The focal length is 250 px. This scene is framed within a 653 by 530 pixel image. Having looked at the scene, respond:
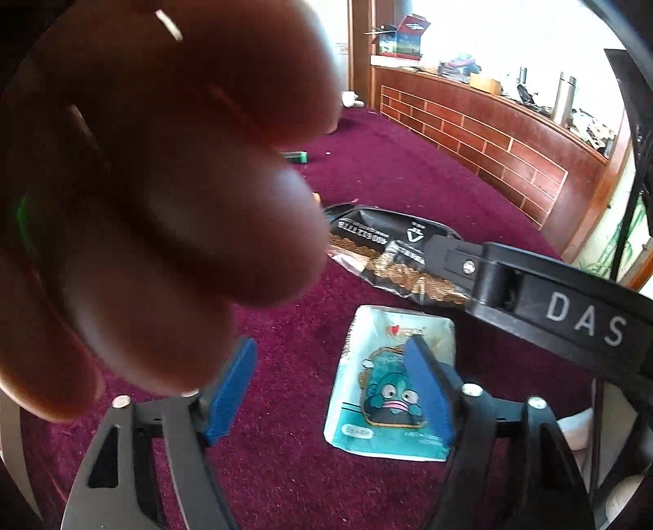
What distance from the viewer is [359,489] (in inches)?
3.31

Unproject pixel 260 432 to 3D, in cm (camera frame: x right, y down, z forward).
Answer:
(-3.3, 7.8, 10.4)

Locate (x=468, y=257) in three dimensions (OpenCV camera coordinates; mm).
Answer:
(56, -7, 89)

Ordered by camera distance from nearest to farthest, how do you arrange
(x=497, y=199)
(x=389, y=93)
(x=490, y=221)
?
(x=490, y=221) < (x=497, y=199) < (x=389, y=93)

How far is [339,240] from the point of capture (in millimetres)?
152

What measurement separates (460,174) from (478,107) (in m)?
0.603

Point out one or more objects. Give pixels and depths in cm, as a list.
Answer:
- teal packet [367,367]: 10.7 cm

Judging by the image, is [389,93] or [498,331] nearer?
[498,331]

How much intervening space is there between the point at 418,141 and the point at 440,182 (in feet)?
0.386

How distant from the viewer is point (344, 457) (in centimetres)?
9.6

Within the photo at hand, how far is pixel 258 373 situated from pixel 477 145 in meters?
0.897

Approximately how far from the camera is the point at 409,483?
8.4 centimetres

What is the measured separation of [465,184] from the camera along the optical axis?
0.243 meters

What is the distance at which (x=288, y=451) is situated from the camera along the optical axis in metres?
0.098

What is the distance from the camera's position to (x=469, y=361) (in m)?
0.123

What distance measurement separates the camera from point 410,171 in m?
0.258

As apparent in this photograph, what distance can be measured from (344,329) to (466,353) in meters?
0.075

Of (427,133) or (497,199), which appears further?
(427,133)
